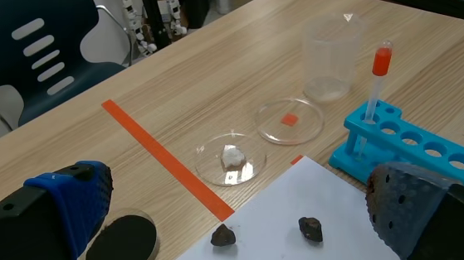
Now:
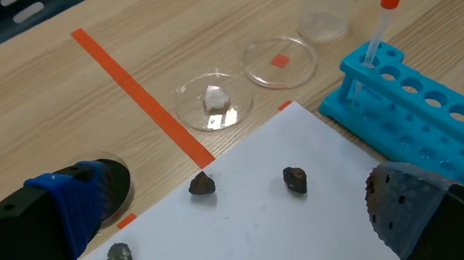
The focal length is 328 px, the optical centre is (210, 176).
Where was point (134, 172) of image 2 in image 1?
[159, 227]
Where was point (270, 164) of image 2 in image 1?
[286, 215]
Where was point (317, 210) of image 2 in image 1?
[334, 258]
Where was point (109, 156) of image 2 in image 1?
[136, 212]
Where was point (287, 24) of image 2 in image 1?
[294, 87]
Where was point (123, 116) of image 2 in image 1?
[148, 175]
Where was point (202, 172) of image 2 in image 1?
[222, 225]
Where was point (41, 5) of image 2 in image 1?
[71, 78]
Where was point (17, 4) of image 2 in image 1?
[51, 79]
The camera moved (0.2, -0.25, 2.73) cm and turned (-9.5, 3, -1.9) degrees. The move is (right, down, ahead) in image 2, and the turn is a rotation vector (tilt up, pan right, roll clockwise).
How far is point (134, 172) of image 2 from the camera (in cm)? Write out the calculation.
In image 1: (159, 227)
Lens distortion: small
Corrected for the turn = (159, 227) rotated by (9.5, -3, 1.9) degrees = (141, 170)
Disparity in x = 141 − 134 = 7 px, too small to triangulate
Estimated depth ≈ 34.7 cm
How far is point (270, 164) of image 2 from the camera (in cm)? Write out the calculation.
In image 1: (286, 215)
Lens distortion: small
Corrected for the turn = (286, 215) rotated by (9.5, -3, 1.9) degrees = (267, 162)
Disparity in x = 267 − 270 = -3 px, too small to triangulate
Estimated depth ≈ 33.5 cm
